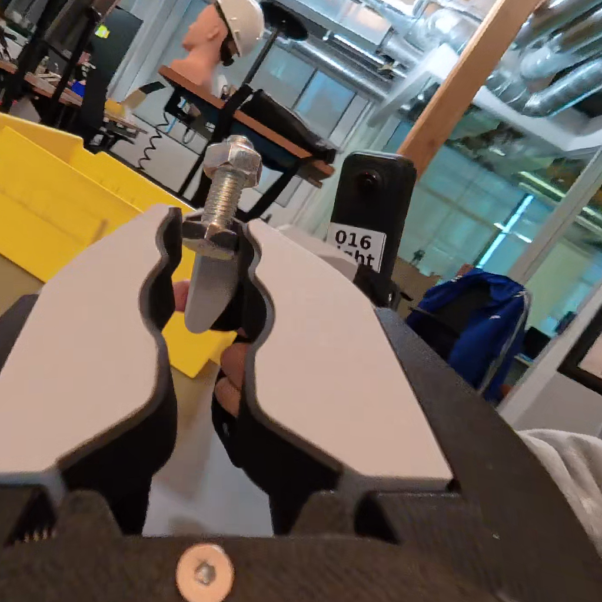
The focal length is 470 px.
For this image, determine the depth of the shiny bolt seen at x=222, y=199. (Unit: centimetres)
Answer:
approximately 13.5 cm
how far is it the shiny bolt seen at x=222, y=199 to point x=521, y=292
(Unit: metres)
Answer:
approximately 2.303 m
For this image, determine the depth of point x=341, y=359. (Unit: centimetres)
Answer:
approximately 8.5 cm
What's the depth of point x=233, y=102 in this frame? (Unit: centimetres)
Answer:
approximately 162.9 cm
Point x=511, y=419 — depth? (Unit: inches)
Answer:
approximately 120.3 in
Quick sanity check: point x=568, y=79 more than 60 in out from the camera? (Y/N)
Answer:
Y
